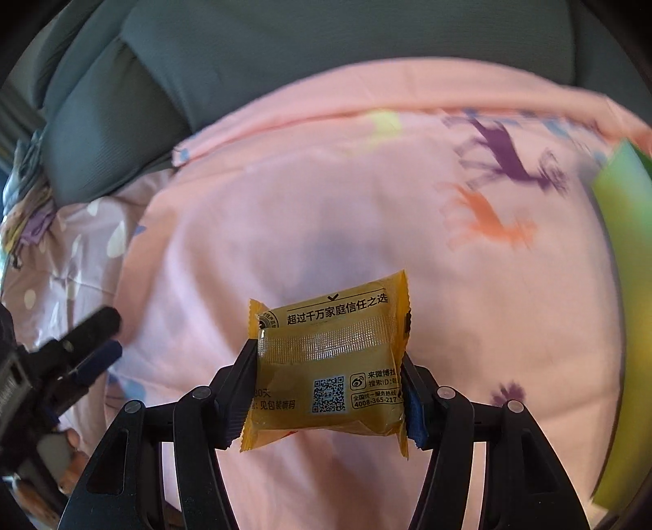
Locate the yellow snack packet with one point.
(x=330, y=367)
